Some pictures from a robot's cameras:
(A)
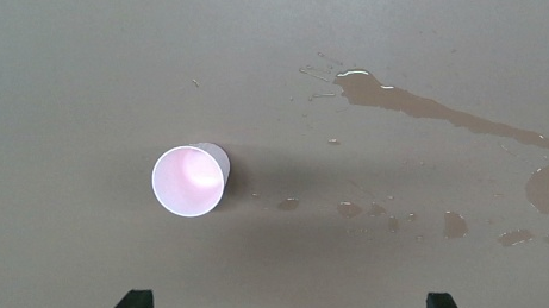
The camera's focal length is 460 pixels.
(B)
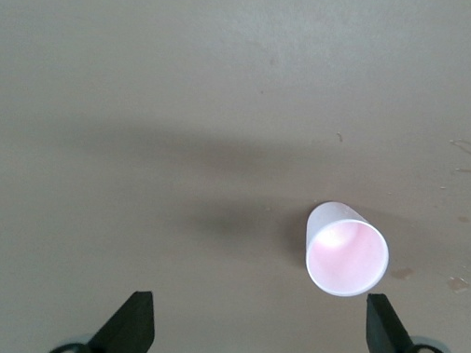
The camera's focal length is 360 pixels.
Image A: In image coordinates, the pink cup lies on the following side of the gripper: left.
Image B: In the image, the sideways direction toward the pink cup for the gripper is right.
